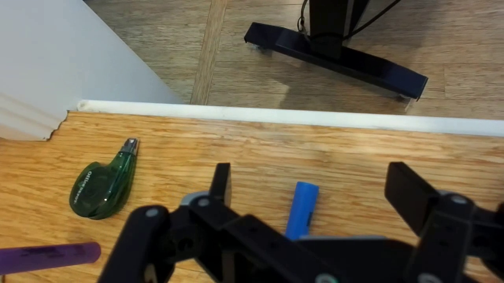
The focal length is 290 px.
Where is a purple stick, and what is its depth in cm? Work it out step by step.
Position in the image: (49, 258)
Endpoints: (49, 245), (51, 268)
Size in pixels = sqrt((51 - 49)^2 + (268 - 245)^2) = 23 px
Real size: about 1.7 cm
Depth = focal length * real size / size in pixels = 290 * 1.7 / 23 = 21.4 cm
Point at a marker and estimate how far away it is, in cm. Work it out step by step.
Position in the image: (302, 210)
Endpoints: (290, 209), (312, 214)
Size in pixels = sqrt((312 - 290)^2 + (214 - 209)^2) = 23 px
Real size: about 1.7 cm
Depth = focal length * real size / size in pixels = 290 * 1.7 / 23 = 21.4 cm
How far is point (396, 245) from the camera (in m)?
0.09
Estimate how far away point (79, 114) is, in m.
0.32
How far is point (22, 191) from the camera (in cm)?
30.4
